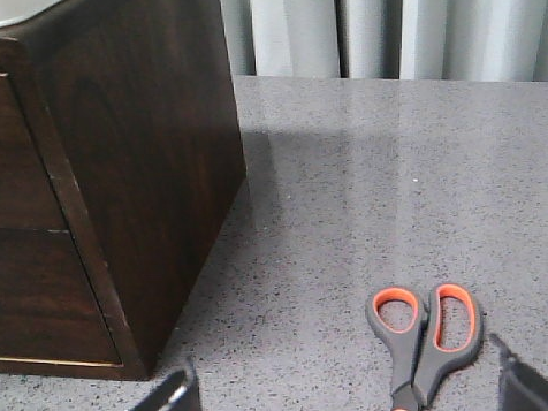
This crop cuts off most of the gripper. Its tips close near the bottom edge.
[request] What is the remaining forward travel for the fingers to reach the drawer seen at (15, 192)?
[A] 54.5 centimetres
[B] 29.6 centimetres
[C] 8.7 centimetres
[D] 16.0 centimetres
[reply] D
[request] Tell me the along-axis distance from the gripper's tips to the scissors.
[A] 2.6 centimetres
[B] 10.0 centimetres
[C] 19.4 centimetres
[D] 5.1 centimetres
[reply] C
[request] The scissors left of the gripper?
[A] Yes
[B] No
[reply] B
